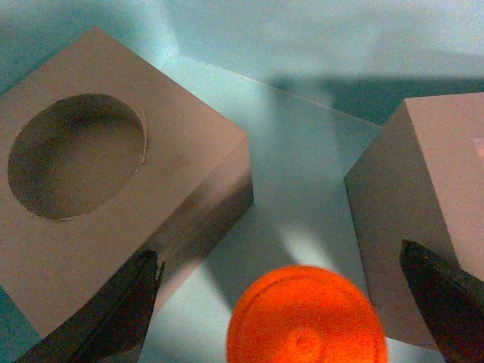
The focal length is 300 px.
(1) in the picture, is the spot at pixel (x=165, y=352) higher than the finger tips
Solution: No
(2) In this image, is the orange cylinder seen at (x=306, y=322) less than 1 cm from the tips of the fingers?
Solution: No
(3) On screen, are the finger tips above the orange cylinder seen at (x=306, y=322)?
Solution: Yes
